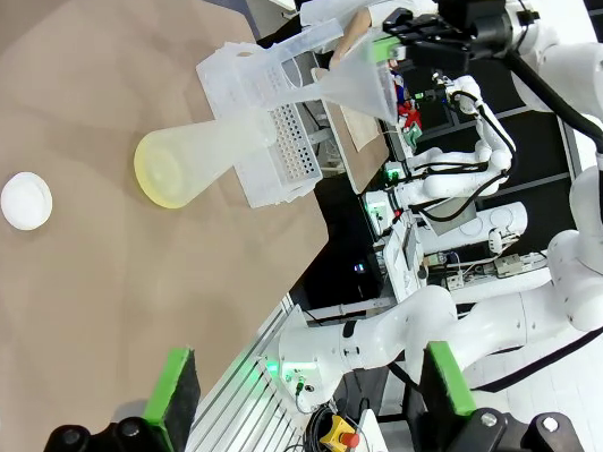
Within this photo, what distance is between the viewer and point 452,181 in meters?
1.83

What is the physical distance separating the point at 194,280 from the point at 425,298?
505 mm

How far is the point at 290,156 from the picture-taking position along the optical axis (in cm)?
85.6

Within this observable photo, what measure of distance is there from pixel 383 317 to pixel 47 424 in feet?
2.26

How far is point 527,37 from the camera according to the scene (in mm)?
416

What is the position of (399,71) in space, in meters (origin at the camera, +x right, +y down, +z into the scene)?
(1.106, -1.765, 4.366)

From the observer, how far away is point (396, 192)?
73.49 inches

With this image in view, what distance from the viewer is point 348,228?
80.47 inches

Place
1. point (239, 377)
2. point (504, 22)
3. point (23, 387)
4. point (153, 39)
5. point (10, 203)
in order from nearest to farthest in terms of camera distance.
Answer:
point (23, 387) < point (10, 203) < point (504, 22) < point (153, 39) < point (239, 377)

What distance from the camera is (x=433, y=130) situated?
448.5 cm

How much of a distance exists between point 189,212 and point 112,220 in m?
0.14

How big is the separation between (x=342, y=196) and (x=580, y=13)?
12.174 feet

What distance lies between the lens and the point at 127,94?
488 mm

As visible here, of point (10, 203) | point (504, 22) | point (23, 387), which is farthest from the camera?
point (504, 22)

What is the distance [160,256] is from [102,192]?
10.7 cm

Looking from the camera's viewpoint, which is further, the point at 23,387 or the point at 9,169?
the point at 9,169

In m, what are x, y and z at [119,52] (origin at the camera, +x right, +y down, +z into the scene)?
(-0.247, -0.237, 0.485)

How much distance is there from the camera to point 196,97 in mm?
635

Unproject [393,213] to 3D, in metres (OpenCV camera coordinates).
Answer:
(0.440, -0.061, 1.923)

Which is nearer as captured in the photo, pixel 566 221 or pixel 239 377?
pixel 239 377

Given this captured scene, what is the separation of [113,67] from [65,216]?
0.23 m

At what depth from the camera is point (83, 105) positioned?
414 mm

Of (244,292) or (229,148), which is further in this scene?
(244,292)
